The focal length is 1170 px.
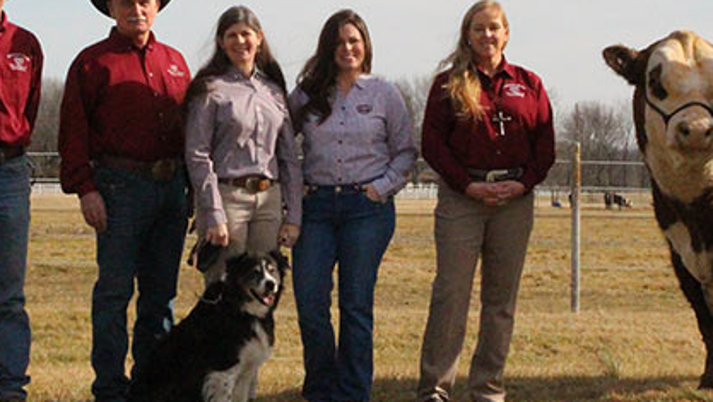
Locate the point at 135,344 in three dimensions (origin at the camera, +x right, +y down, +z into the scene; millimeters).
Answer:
(-1303, 849, 6900)

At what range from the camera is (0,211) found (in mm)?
6603

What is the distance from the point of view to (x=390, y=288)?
19.9 metres

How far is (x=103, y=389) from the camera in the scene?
6.76 meters

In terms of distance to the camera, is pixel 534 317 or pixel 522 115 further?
pixel 534 317

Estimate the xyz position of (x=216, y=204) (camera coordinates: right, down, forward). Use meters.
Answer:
(-0.76, 0.02, 6.37)

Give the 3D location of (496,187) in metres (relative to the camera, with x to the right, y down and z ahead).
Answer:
(0.79, -0.08, 6.74)

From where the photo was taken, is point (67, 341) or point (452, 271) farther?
point (67, 341)

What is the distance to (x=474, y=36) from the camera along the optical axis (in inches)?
269

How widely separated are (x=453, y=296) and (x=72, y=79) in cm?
255

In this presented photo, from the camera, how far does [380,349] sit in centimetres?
1113

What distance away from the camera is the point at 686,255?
773 centimetres

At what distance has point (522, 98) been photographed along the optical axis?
6870 mm

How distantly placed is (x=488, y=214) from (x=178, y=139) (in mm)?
1854

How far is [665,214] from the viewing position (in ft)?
25.3

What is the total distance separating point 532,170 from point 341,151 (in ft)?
3.66

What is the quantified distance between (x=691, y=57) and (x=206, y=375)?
3.35 m

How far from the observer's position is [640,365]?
965 centimetres

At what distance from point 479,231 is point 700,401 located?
6.34 ft

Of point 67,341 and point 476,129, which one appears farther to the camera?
point 67,341

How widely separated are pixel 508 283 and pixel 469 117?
1.02 m
